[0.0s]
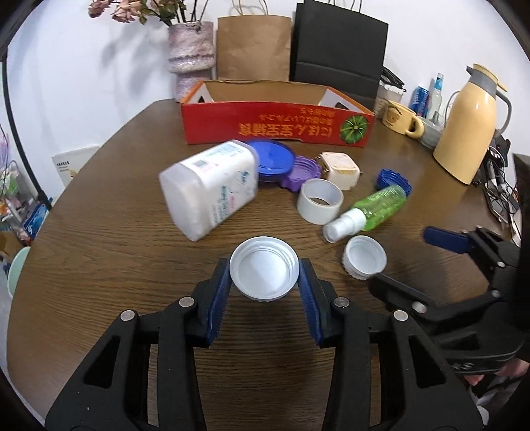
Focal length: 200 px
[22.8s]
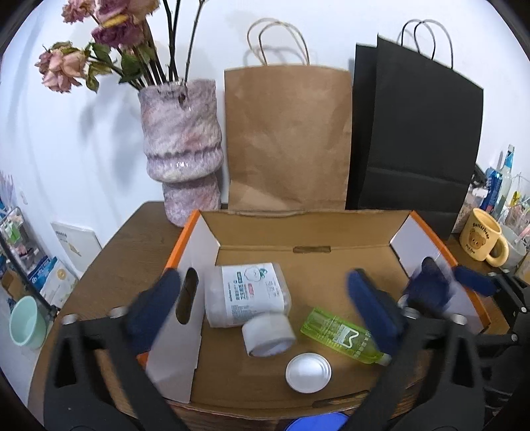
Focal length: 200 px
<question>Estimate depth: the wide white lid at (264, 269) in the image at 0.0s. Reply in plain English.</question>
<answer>0.115m, roughly.</answer>
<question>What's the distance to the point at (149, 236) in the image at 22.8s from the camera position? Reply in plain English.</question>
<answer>About 0.317m from the camera.</answer>
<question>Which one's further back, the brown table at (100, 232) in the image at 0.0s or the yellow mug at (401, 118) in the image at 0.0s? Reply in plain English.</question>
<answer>The farther one is the yellow mug.</answer>
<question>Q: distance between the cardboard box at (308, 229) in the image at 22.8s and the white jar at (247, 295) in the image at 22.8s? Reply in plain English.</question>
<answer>The distance is about 0.136m.</answer>
